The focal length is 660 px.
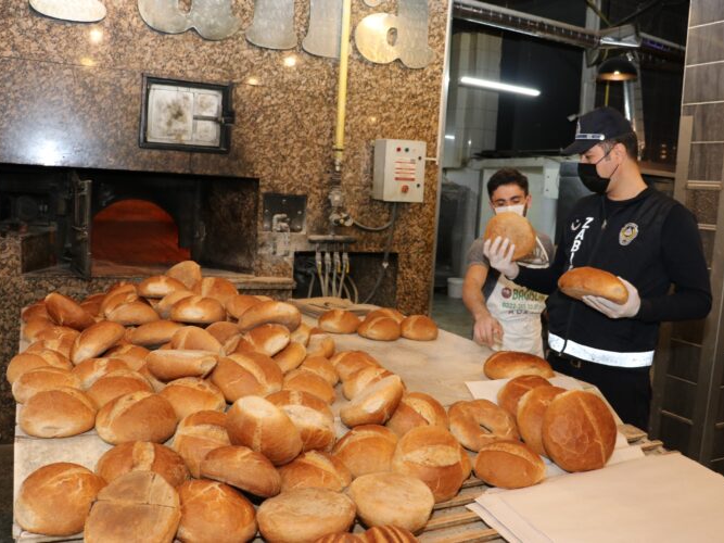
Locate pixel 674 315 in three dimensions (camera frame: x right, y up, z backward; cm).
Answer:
(111, -16, -232)

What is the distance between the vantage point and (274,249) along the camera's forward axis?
4.56 m

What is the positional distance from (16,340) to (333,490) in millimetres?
3436

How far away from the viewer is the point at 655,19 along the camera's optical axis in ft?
28.0

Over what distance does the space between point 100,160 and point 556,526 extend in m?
3.60

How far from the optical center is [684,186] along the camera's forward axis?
165 inches

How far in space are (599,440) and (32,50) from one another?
12.3 feet

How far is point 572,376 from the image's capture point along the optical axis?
8.91 feet

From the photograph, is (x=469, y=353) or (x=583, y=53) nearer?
(x=469, y=353)

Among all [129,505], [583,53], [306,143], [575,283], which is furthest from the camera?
[583,53]

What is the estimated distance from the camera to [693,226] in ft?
7.97

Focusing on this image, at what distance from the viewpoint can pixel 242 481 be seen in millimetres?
1134

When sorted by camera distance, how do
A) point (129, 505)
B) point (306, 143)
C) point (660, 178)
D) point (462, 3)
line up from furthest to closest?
point (660, 178), point (462, 3), point (306, 143), point (129, 505)

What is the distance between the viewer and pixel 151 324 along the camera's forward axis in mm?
2055

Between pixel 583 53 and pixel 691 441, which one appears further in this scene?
pixel 583 53

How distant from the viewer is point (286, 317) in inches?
81.2

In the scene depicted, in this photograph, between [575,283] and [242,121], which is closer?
[575,283]

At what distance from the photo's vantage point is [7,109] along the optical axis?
3.78 m

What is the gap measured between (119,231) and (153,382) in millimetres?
3731

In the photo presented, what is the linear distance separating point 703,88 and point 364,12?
90.3 inches

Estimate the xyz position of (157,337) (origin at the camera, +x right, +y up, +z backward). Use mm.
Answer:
(-613, -197, -1993)

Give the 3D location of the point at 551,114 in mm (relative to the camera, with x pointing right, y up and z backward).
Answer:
(2888, 2385, -9972)

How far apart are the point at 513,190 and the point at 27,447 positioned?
2512 millimetres
